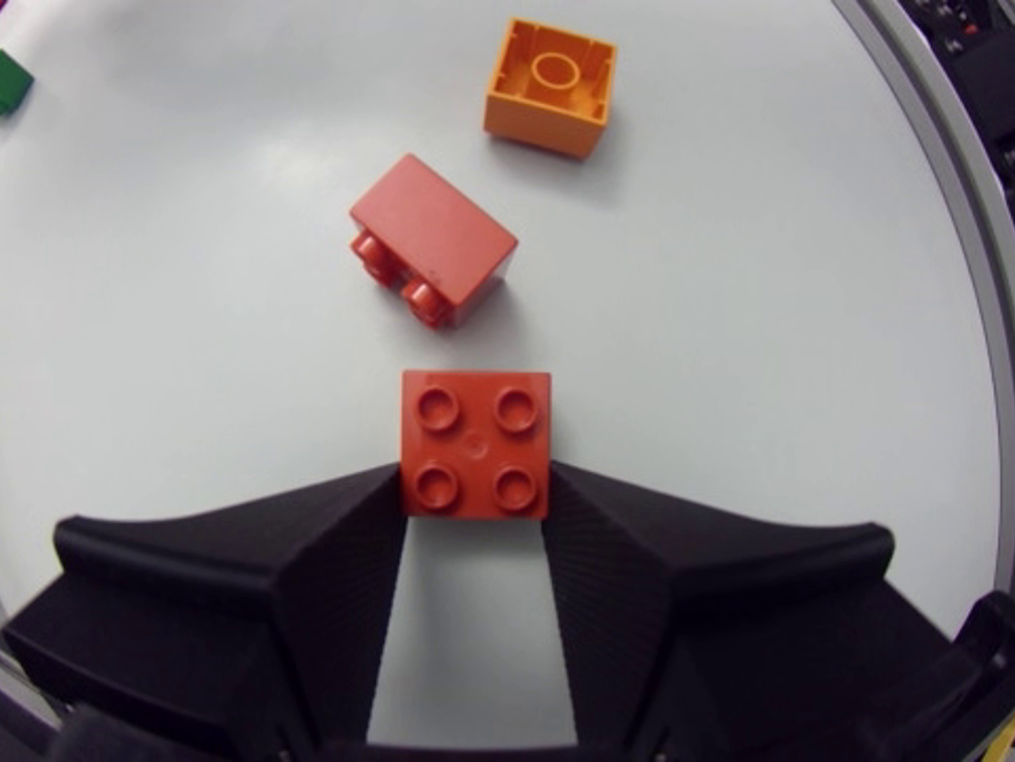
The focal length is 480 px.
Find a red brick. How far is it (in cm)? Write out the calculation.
Position in the image: (476, 443)
Edge pixels: (400, 445), (548, 445)
Size in the image = 548 - 400 = 148 px
Real size ≈ 3.2 cm
Depth = focal length * real size / size in the image = 480 * 3.2 / 148 = 10.4 cm
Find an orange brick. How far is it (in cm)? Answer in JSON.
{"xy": [552, 85], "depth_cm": 11.3}
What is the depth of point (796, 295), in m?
0.131
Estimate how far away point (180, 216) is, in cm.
12.6
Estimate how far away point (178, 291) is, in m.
0.123
